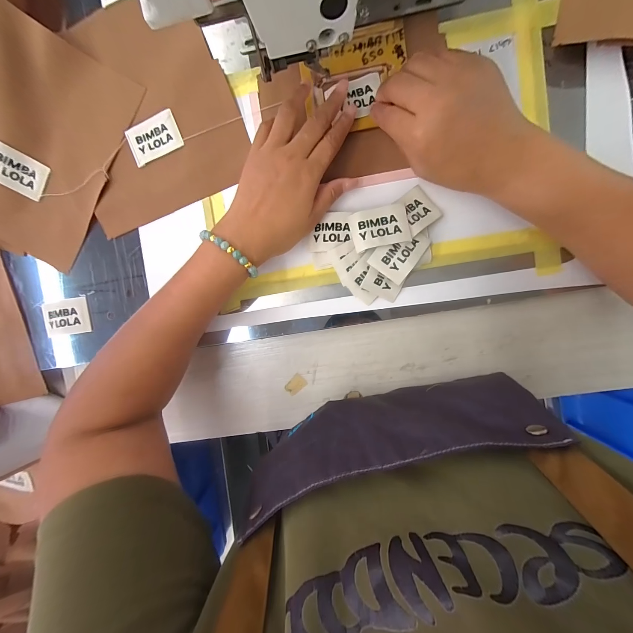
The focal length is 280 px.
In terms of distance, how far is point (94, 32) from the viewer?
287mm

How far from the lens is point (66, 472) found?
212mm

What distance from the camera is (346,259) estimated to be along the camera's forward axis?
0.281 m

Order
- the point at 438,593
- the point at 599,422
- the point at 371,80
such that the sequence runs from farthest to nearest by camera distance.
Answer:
the point at 599,422
the point at 371,80
the point at 438,593

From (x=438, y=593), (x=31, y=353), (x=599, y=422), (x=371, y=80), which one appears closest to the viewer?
(x=438, y=593)

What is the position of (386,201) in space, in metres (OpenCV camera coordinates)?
(0.072, -0.120, 0.285)

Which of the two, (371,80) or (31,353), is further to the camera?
(31,353)

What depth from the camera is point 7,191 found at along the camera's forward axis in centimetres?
30.9

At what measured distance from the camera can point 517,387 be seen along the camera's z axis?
0.783 feet

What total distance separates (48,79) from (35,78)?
1.3 centimetres

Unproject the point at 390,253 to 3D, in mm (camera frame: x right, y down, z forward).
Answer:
(74, -62, 273)

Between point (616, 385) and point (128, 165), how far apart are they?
582 mm

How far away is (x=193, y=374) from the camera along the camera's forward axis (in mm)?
344

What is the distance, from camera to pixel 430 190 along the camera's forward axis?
0.941 ft

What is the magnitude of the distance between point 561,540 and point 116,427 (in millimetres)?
322

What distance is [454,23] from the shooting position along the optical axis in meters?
0.269

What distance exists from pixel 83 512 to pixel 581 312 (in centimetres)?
48.1

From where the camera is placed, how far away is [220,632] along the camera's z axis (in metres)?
0.152

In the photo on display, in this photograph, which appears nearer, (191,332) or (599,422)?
(191,332)

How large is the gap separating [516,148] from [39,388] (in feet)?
1.868

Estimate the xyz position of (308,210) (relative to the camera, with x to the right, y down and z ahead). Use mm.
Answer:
(-7, -100, 261)

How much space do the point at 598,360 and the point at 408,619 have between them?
0.322 m

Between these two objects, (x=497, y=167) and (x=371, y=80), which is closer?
(x=497, y=167)
